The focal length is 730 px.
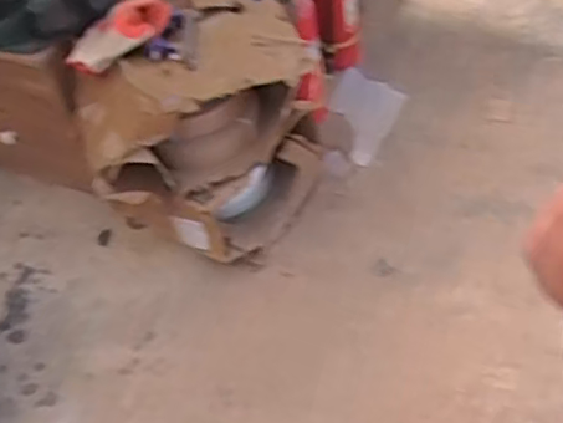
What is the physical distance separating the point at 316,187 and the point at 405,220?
0.776 ft

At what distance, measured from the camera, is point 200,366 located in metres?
1.62

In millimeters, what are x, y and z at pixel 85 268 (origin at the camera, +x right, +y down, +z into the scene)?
(-458, 132, 1786)

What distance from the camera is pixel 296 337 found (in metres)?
1.62

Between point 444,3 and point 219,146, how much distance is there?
38.39 inches

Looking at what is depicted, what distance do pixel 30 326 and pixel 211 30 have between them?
780mm

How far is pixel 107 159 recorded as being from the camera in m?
1.53

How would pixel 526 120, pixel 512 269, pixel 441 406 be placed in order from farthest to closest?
pixel 526 120 → pixel 512 269 → pixel 441 406

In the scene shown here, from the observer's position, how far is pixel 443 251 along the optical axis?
170.0 cm

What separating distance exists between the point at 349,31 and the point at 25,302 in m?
1.07

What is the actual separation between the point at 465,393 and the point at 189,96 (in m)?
0.84

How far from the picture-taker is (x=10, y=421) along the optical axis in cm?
159.5

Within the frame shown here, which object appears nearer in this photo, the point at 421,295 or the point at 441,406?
the point at 441,406

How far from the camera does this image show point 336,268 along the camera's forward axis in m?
1.70

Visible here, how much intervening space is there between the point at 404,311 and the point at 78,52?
2.875ft

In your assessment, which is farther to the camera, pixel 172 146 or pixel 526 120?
pixel 526 120

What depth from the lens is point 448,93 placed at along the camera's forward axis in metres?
2.03

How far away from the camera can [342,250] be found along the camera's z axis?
172.3 cm

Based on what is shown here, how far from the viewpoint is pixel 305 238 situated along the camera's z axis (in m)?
1.74

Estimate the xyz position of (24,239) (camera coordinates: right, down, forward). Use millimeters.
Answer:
(-616, 65, 1843)

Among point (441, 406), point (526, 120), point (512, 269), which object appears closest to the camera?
point (441, 406)

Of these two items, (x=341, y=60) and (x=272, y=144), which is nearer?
(x=272, y=144)

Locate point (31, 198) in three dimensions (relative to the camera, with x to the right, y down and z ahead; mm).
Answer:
(-622, -35, 1909)
